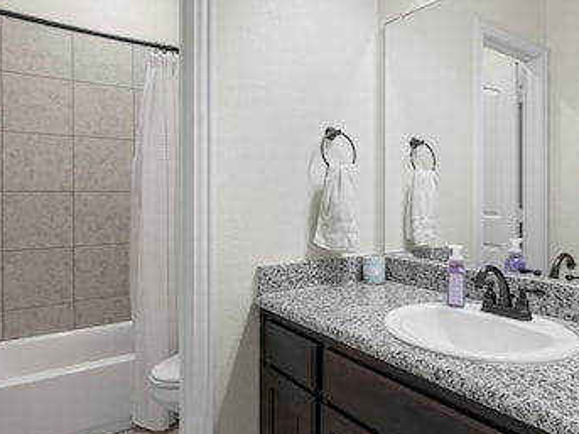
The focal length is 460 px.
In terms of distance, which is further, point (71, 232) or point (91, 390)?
point (71, 232)

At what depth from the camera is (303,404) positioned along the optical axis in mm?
1403

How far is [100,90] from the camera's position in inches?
117

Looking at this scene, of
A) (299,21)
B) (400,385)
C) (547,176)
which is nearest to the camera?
(400,385)

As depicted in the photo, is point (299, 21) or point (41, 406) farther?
point (41, 406)

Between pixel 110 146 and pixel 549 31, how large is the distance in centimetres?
257

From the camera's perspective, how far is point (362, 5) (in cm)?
187

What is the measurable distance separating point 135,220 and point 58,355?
3.02 feet

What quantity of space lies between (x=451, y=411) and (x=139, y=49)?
9.50ft

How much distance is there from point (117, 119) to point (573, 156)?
265 centimetres

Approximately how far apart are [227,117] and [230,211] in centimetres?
32

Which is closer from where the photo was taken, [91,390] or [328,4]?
[328,4]

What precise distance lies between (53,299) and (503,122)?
2.61m

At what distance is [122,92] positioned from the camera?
9.97ft

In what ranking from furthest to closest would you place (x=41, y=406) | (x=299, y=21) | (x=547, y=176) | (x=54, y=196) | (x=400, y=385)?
(x=54, y=196)
(x=41, y=406)
(x=299, y=21)
(x=547, y=176)
(x=400, y=385)

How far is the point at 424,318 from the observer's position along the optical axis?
4.43 ft

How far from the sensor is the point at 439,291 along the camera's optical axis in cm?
163

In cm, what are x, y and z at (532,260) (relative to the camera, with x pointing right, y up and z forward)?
(76, -14, 134)

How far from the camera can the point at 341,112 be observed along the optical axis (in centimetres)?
182

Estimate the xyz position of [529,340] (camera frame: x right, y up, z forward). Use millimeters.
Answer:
(625, -320, 1121)

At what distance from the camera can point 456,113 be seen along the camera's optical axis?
1.63 meters

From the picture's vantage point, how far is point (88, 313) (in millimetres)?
2970

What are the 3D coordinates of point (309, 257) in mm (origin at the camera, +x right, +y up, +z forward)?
(91, -153, 1786)
